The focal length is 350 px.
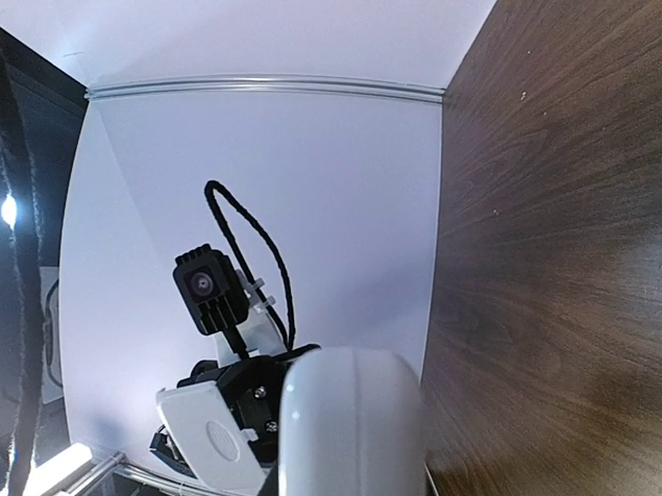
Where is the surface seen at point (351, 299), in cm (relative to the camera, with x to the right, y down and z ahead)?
(4.3, 10.6, 72.6)

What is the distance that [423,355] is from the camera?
71.1cm

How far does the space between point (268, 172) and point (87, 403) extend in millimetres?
787

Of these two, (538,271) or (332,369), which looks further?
(538,271)

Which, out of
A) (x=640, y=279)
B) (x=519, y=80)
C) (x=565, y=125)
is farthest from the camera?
(x=519, y=80)

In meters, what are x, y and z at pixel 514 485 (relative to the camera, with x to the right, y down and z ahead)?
(0.165, 0.215, 0.241)

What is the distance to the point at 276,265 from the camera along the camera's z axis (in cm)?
74.0

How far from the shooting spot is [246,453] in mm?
115

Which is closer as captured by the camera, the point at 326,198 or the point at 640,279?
the point at 640,279

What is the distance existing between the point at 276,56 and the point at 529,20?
1.726 ft

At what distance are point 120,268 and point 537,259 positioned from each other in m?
0.843

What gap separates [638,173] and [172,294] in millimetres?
823

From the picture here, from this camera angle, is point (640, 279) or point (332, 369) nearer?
point (332, 369)

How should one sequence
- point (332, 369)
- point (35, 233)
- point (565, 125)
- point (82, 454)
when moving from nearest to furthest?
point (332, 369) → point (565, 125) → point (82, 454) → point (35, 233)

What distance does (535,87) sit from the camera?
0.941 feet

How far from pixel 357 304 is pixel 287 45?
54.7cm

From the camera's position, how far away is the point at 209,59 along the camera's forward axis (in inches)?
26.83

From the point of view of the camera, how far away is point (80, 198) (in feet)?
2.517

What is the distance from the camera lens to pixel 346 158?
29.46 inches

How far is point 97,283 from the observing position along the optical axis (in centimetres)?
75.4

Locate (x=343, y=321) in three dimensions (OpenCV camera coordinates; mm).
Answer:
(26, 152, 725)

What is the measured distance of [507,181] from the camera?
1.178ft

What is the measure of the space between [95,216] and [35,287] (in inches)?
63.00
